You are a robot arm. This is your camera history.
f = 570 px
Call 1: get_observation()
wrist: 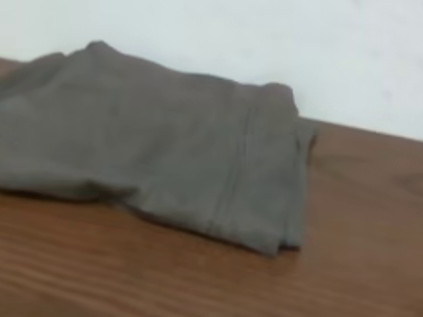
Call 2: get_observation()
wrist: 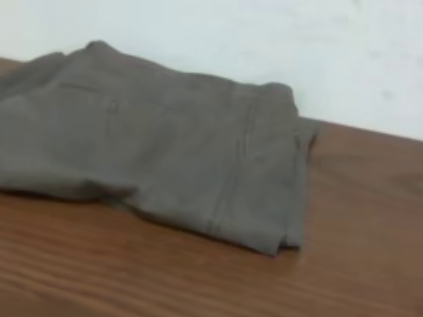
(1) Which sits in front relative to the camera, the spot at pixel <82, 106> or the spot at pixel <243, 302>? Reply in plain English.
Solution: The spot at pixel <243, 302>, it seems.
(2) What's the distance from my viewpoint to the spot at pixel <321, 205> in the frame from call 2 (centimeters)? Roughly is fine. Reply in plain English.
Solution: Somewhere near 46 centimetres.
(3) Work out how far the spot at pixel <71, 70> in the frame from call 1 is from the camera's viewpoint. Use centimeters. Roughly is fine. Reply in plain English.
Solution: That's 55 centimetres.
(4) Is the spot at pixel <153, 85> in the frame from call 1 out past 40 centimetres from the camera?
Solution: Yes.
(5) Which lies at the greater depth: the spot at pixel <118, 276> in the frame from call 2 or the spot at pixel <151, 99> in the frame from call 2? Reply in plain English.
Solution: It's the spot at pixel <151, 99> in the frame from call 2.
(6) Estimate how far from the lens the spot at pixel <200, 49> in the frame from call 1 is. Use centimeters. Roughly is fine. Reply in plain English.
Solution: It's 60 centimetres away.
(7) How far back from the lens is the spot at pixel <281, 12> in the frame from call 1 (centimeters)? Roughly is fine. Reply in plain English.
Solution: 56 centimetres or so.
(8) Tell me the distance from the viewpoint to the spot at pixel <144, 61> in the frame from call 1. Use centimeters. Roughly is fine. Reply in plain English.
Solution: Maybe 60 centimetres.
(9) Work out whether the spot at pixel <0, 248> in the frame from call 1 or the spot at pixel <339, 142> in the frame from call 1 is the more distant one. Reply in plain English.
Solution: The spot at pixel <339, 142> in the frame from call 1 is further.
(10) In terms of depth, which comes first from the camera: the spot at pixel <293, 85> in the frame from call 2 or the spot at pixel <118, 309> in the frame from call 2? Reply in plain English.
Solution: I'd say the spot at pixel <118, 309> in the frame from call 2.
